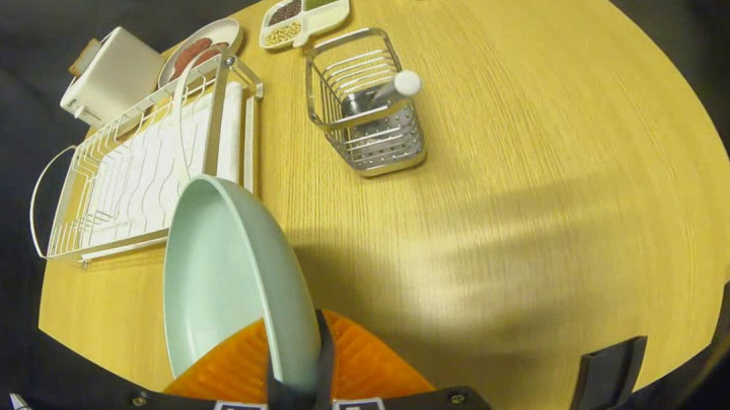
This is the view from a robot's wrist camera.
Which is closer to the camera if you compare the point at (x=71, y=182) and the point at (x=358, y=168)?
point at (x=358, y=168)
So how far away from us is the wooden table near (x=557, y=213) in this picture, in centimeters? Just the number.
21.9
Could you figure out which of the point at (x=332, y=220) and the point at (x=480, y=273) is farther away?
point at (x=332, y=220)
Find out if the point at (x=541, y=19) is farther than 50 cm from the camera
Yes or no?
No
Let me know the depth of the point at (x=120, y=195). In centimeters, please. Just the number.
41.2
Estimate depth: the point at (x=404, y=55). In centimeters, please. Just the number.
32.9
How far is the wooden table near (x=557, y=213) from the point at (x=332, y=220), in centimeters? Just the number.
18.7
How long would a straight line from the point at (x=480, y=273) to the point at (x=541, y=19) be, in centimeters? Just the number.
32.1
